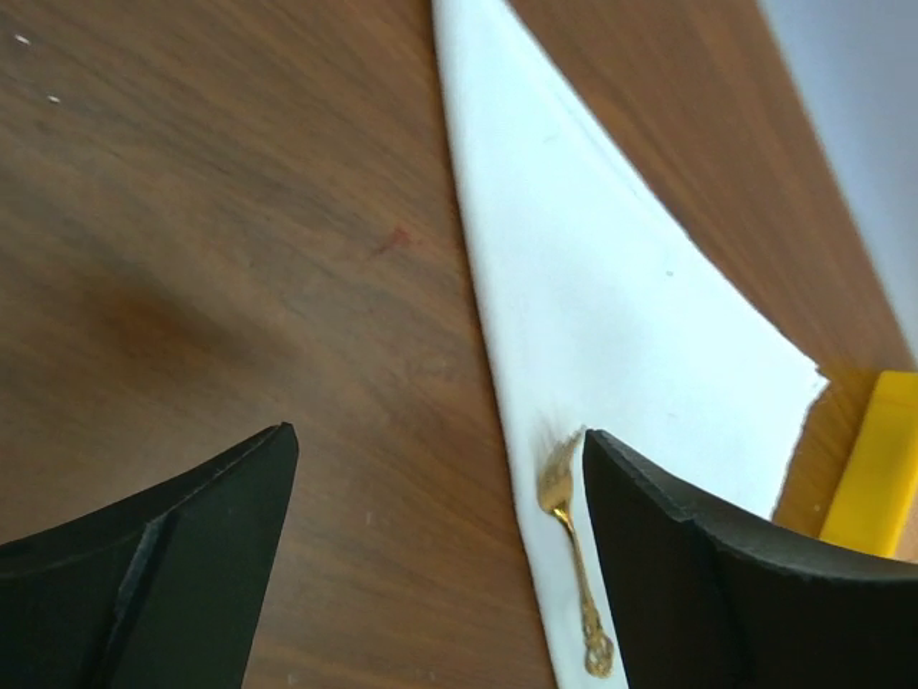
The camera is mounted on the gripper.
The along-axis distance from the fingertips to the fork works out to 7.6 cm.
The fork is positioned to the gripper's right.
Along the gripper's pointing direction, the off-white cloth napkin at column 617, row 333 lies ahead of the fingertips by 14.9 cm.
